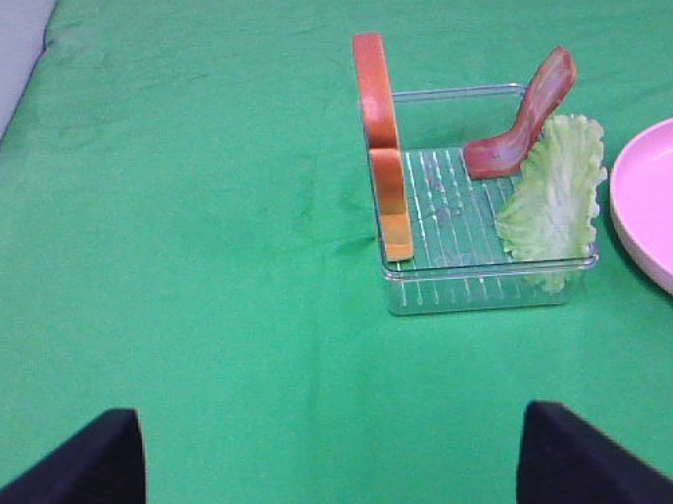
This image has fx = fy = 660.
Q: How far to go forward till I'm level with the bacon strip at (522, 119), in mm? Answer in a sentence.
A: Ignoring sideways offset, the bacon strip at (522, 119) is ahead of the fingertips along the gripper's pointing direction by 420 mm.
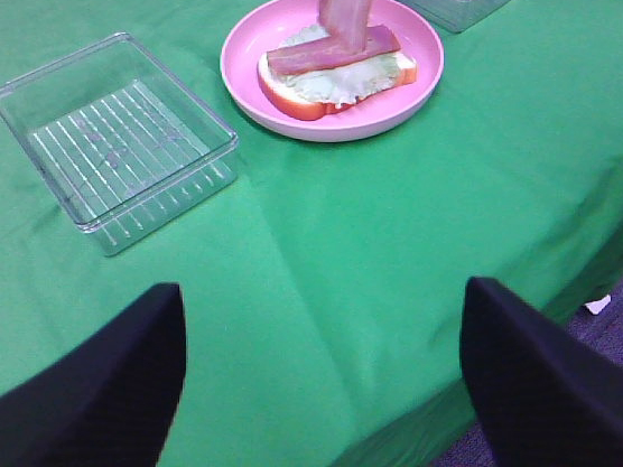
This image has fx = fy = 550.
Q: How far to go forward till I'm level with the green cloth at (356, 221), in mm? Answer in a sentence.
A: Ignoring sideways offset, the green cloth at (356, 221) is ahead of the fingertips along the gripper's pointing direction by 291 mm.
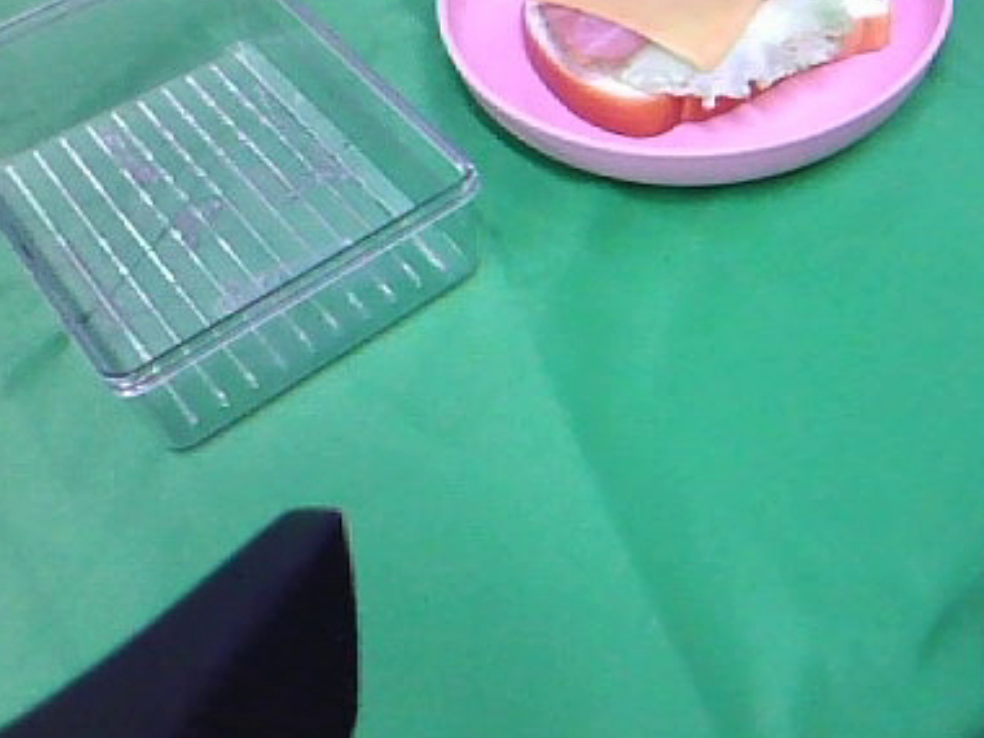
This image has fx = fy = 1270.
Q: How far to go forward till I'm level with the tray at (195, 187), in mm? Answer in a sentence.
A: Ignoring sideways offset, the tray at (195, 187) is ahead of the fingertips along the gripper's pointing direction by 375 mm.
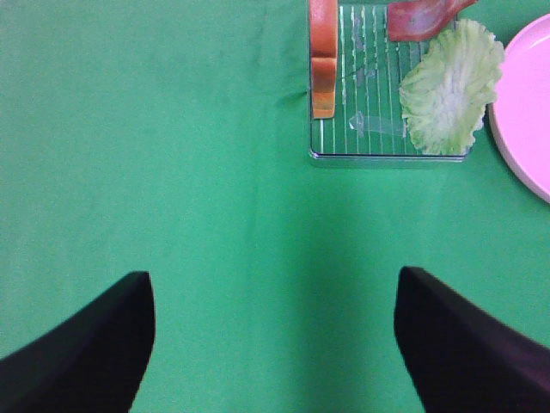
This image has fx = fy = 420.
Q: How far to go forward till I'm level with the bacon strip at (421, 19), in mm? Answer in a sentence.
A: Ignoring sideways offset, the bacon strip at (421, 19) is ahead of the fingertips along the gripper's pointing direction by 355 mm.
